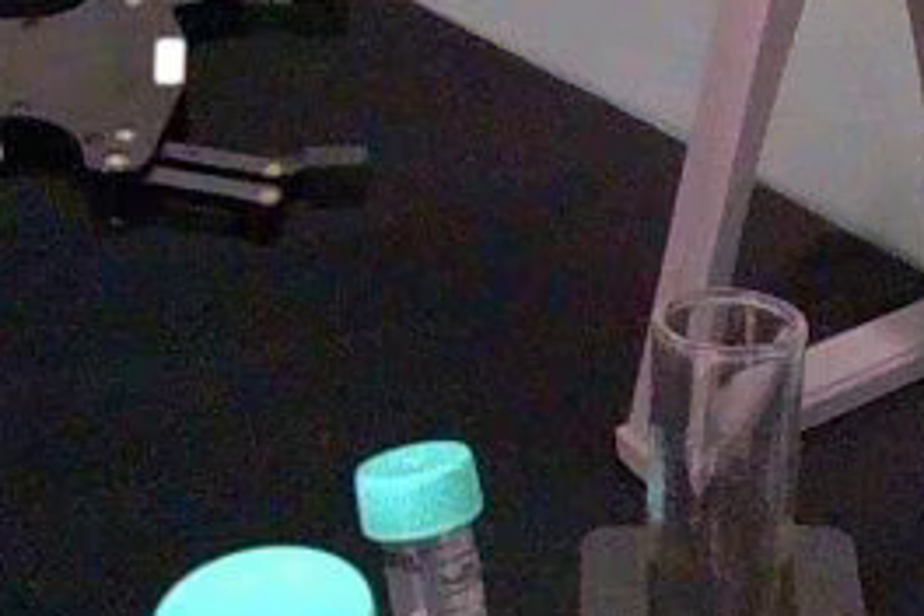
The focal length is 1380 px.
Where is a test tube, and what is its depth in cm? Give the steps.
Position in the image: (736, 484)
Edges: (653, 568), (790, 572)
Span in the image = sqrt((790 - 653)^2 + (572 - 568)^2) = 137 px
Actual span ≈ 1.4 cm
Depth = focal length * actual span / span in the image = 1380 * 1.4 / 137 = 14.1 cm
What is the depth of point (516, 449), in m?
0.461
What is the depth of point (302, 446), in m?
0.460
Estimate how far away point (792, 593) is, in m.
0.146
